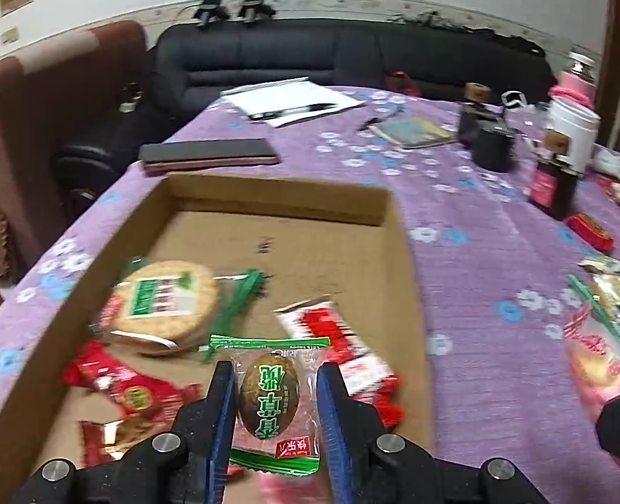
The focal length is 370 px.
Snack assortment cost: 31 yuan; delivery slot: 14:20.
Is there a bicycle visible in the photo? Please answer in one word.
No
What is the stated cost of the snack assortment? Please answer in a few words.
31 yuan
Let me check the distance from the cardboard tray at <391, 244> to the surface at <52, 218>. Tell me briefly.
It's about 135.8 cm.
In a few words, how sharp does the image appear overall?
Somewhat blurry in places.
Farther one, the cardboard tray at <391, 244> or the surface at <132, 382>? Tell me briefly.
The cardboard tray at <391, 244>, by depth.
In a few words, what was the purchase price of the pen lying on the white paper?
The photo cannot show that.
